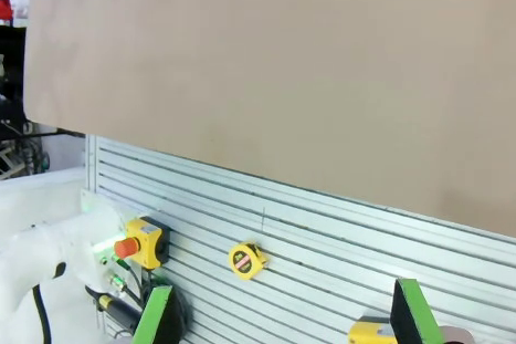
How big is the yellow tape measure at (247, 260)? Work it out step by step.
Physical span ≈ 5.9 cm
Opposite edges: (233, 246), (258, 271)
Span in pixels = sqrt((258 - 233)^2 + (271 - 246)^2) = 35 px
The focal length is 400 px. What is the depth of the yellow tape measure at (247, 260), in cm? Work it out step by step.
Depth = focal length * physical span / span in pixels = 400 * 5.9 / 35 = 67.4 cm
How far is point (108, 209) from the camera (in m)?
0.84
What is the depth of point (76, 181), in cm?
191.5
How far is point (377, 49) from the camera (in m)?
0.37
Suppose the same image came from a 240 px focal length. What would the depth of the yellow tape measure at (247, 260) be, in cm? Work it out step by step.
Depth = focal length * physical span / span in pixels = 240 * 5.9 / 35 = 40.5 cm
